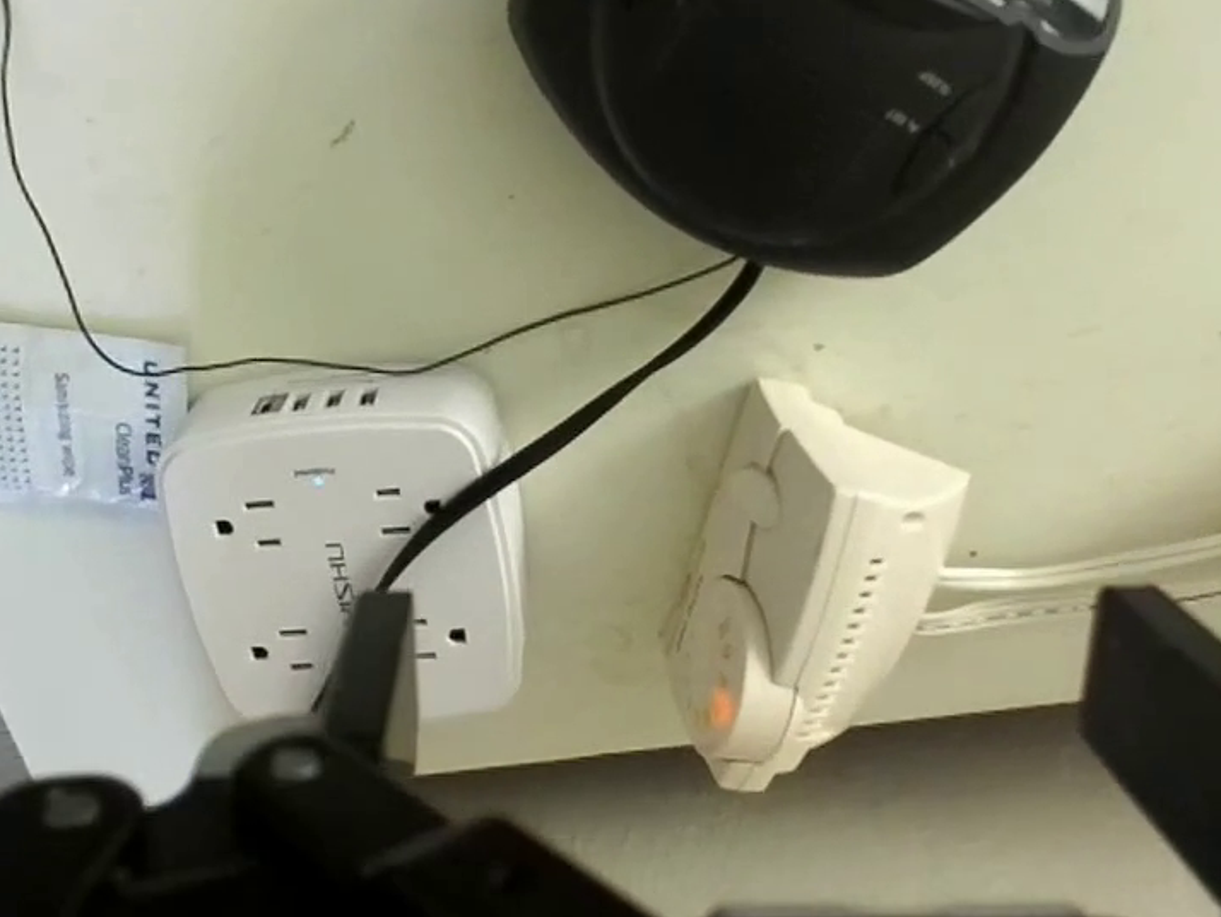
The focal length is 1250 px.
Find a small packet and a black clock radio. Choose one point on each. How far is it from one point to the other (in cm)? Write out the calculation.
Small packet: at (57, 428), depth ≈ 39.5 cm
Black clock radio: at (816, 21), depth ≈ 28.3 cm
Difference across the image ≈ 23.0 cm
Depth difference = 39.5 − 28.3 = 11.2 cm
Straight-line distance = √(difference across the image² + depth difference²) = √(23.0² + 11.2²) = 25.6 cm
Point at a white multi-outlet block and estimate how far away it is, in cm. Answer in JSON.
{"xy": [315, 466], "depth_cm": 35.4}
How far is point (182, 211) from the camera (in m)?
0.364
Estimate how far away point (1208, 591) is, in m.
0.400
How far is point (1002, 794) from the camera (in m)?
0.431
